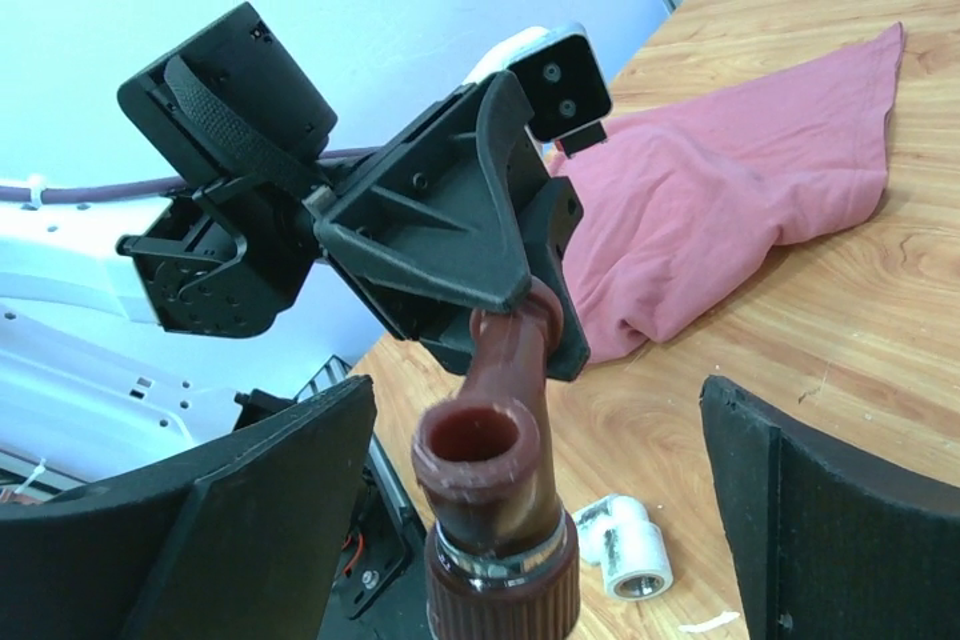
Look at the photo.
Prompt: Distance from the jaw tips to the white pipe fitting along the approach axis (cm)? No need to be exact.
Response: About 3 centimeters.

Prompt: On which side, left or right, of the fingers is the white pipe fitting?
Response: Right.

